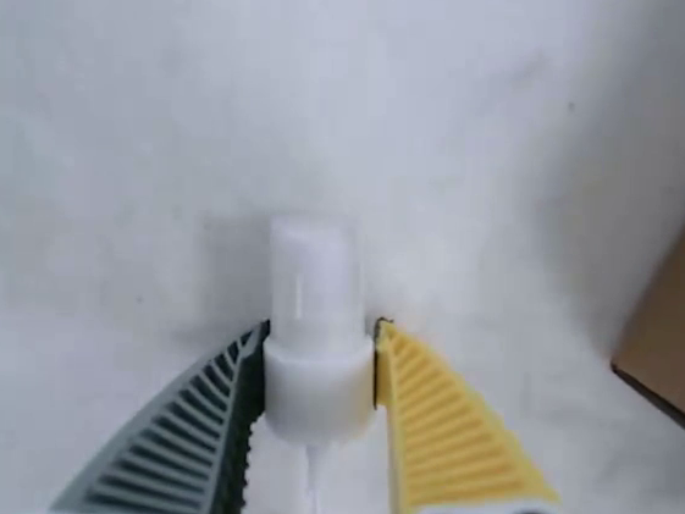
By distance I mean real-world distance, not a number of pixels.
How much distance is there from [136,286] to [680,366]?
120 millimetres

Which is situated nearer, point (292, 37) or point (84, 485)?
point (84, 485)

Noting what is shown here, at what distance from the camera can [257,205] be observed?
12.2cm

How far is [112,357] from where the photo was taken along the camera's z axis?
12.8cm

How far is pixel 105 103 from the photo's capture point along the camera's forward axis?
0.113 meters

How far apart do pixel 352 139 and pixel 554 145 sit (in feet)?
0.149

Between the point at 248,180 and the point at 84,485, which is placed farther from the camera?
the point at 248,180

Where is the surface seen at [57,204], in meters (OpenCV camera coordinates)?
(-0.061, -0.011, 0.117)

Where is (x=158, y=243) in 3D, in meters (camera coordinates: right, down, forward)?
(-0.041, -0.003, 0.121)

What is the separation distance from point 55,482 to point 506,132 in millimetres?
135

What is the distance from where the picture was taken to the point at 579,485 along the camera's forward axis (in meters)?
0.152

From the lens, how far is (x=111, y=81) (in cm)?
11.2

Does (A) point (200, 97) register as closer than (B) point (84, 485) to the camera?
No

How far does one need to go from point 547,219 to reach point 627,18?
4.5 centimetres

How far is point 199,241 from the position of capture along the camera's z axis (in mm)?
123

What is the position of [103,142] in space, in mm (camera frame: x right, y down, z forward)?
(-50, -24, 114)

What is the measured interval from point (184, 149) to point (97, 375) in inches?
2.26

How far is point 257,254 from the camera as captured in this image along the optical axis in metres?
0.125

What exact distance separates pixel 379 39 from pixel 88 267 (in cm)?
8.0

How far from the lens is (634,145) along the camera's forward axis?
12.8 cm

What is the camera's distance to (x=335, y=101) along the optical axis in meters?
0.118
